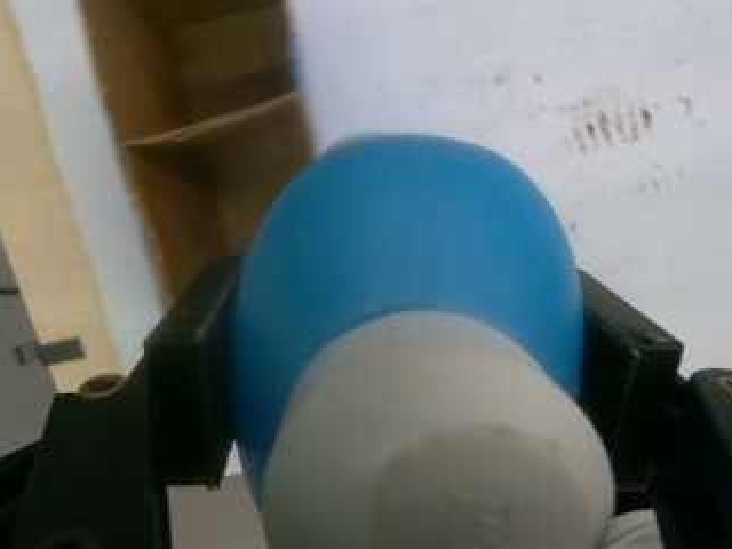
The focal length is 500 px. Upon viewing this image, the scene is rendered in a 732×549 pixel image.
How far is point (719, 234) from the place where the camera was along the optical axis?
0.438 metres

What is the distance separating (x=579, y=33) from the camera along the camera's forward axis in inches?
15.71

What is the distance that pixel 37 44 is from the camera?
1.287 ft

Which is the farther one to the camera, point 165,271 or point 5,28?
point 5,28

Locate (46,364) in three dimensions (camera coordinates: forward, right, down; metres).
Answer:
(0.461, -0.309, 0.088)

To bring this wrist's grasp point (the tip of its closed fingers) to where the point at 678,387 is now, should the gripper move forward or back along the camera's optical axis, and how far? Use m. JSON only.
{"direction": "back", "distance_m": 0.038}

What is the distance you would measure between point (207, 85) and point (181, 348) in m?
0.375

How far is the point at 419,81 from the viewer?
15.78 inches

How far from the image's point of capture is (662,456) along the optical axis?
77 millimetres

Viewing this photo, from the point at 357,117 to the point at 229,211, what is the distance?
13.1 centimetres

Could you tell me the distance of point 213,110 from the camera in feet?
1.300

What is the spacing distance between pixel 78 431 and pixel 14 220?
0.473 meters

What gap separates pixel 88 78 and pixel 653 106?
0.464 m

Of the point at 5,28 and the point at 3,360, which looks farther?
the point at 3,360

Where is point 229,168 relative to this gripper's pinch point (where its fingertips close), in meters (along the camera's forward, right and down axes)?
(0.291, -0.116, -0.096)

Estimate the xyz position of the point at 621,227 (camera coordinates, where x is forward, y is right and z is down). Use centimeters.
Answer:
(43.3, 21.5, -4.0)

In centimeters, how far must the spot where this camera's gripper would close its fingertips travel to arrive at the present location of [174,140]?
18.7

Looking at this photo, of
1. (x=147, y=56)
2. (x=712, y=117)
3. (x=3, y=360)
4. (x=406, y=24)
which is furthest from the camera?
(x=3, y=360)

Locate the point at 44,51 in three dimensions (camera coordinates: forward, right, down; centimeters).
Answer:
(39.4, -26.6, -18.5)

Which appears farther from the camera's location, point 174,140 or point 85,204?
point 85,204

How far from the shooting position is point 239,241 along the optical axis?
41.5 centimetres

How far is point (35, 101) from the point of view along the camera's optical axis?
1.334ft

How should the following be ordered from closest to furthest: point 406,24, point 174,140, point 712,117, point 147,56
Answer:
point 174,140
point 147,56
point 406,24
point 712,117

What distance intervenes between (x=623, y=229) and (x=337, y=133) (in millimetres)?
255

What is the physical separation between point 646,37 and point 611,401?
0.424 m

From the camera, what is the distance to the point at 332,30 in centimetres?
39.0

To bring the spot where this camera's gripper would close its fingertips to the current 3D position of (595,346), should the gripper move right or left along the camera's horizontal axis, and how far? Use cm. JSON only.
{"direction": "right", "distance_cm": 3.5}
